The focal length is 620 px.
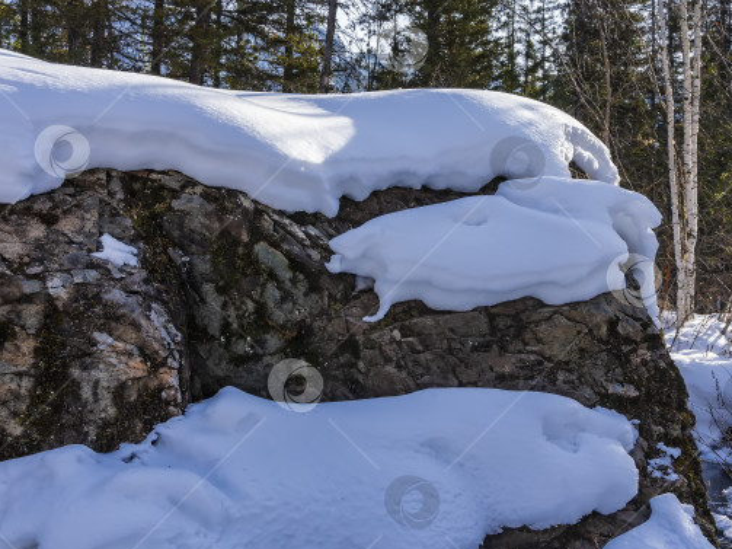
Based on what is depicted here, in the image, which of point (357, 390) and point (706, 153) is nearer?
point (357, 390)

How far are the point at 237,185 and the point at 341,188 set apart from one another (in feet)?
1.76

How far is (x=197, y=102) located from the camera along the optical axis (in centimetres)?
281

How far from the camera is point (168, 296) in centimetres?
261

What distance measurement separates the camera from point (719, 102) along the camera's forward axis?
1478 centimetres

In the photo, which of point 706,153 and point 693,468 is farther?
point 706,153

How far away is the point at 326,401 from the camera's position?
9.16ft

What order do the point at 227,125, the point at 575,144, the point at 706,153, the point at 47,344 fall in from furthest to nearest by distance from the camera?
1. the point at 706,153
2. the point at 575,144
3. the point at 227,125
4. the point at 47,344

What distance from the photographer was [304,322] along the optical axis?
2.87 meters

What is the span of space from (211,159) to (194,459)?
1.28m

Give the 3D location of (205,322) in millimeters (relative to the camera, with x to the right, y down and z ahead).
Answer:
(-708, 215, 2768)

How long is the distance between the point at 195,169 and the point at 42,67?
88 centimetres

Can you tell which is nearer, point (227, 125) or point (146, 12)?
point (227, 125)

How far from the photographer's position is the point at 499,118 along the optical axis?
139 inches

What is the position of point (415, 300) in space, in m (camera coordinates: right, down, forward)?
(0.24, 0.13, 2.98)

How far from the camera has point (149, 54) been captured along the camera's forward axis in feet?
43.6

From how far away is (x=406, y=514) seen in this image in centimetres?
231

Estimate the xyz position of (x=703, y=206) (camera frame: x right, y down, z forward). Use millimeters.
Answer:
(8645, -1740, 15879)

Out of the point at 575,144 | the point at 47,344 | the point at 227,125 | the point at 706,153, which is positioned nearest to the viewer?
the point at 47,344

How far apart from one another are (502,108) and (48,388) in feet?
9.05

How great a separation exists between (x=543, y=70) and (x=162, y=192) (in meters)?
18.1

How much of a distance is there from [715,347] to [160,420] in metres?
8.96

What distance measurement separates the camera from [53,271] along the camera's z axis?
7.91 ft
